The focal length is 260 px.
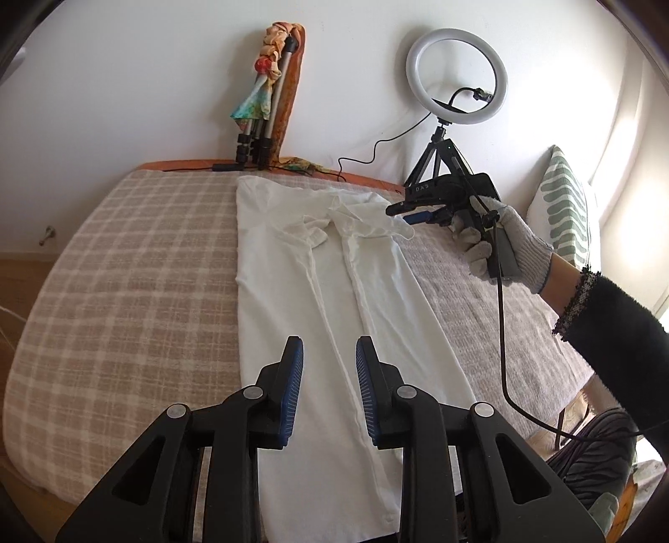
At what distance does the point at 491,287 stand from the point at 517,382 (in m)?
0.19

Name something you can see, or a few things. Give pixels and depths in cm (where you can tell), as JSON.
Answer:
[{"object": "checked blanket", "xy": [125, 284], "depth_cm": 22.1}, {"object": "ring light", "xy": [456, 76]}, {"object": "folded tripod", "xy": [261, 121], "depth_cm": 43.9}, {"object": "white shirt", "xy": [317, 292], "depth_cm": 27.7}]

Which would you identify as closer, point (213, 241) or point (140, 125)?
point (213, 241)

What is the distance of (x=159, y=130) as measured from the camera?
1.384 feet

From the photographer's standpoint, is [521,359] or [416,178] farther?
[416,178]

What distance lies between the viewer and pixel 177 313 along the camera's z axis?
8.61 inches

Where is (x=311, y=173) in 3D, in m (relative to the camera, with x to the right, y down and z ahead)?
(-0.042, -0.229, 0.539)

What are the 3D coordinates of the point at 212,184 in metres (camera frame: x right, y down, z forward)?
(-0.215, -0.170, 0.416)

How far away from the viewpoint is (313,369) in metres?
0.21

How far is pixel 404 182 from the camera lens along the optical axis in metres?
0.67

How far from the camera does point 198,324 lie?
0.22 metres

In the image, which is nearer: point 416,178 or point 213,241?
point 213,241

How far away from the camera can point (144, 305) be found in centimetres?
21.3

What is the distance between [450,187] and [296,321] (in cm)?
24.6

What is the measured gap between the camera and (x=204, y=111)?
1.403 ft

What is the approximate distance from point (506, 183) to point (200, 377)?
1.01 m

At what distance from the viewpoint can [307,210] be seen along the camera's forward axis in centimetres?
39.3

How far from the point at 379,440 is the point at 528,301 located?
520 millimetres
